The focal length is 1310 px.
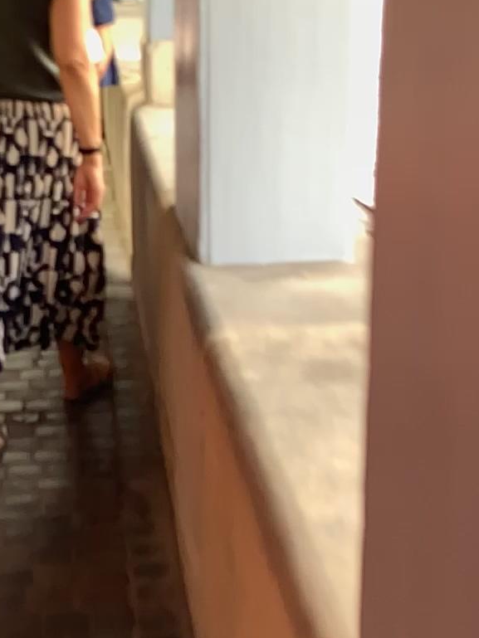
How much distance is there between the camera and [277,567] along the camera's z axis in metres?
1.58

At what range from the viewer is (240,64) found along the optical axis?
2.56 meters

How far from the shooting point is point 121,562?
115 inches

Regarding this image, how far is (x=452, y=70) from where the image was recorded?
0.80m

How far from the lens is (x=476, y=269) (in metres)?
0.77

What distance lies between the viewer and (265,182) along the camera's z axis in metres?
2.55

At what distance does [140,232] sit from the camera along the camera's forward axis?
10.2ft

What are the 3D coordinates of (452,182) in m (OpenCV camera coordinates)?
(0.13, -0.08, 0.81)

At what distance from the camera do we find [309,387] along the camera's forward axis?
1954mm

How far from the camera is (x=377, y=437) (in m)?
1.02
